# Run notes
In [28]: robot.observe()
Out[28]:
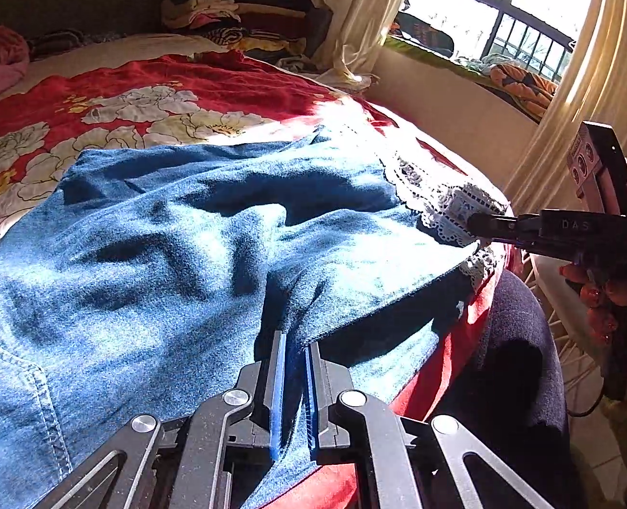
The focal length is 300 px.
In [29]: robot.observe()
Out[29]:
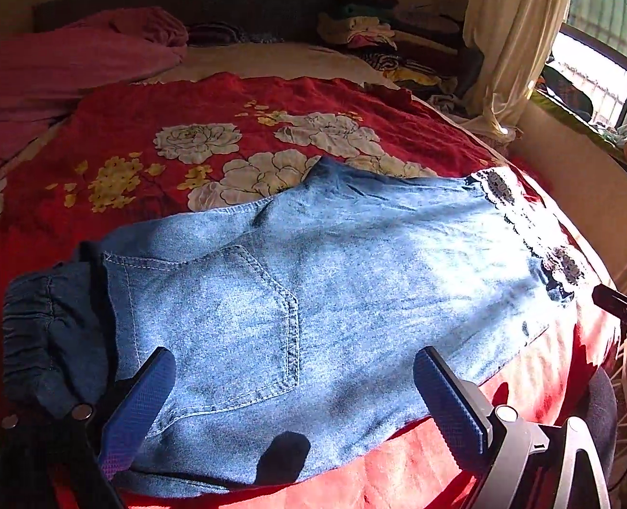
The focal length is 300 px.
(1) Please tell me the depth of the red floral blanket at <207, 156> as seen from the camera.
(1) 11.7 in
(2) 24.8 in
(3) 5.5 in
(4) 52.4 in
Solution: 1
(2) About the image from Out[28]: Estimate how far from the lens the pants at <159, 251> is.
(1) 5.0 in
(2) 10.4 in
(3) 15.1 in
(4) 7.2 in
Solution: 1
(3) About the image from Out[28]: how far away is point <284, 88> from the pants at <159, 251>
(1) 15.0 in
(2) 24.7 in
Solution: 1
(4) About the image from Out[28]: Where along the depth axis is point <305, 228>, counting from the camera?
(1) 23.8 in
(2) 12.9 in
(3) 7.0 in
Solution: 3
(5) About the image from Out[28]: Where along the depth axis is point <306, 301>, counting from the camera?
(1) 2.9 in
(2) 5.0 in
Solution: 2
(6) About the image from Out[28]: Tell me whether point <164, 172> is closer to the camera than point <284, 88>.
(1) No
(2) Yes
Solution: 2
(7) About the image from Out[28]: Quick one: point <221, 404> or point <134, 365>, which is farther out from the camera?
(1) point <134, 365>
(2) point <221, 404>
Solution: 1
